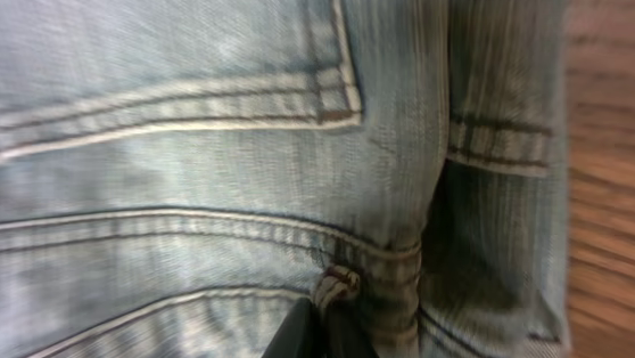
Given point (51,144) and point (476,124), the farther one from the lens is point (51,144).
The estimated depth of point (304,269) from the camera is 0.136m.
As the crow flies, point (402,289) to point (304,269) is 0.036m.
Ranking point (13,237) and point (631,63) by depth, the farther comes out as point (13,237).
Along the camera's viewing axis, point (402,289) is 0.120m out.
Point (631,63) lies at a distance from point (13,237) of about 0.254m.
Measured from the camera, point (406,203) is 0.118m away.
